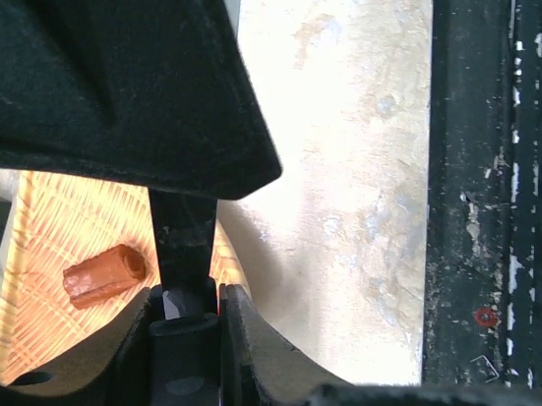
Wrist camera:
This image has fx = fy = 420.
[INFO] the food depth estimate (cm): 31.3
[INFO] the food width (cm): 3.3
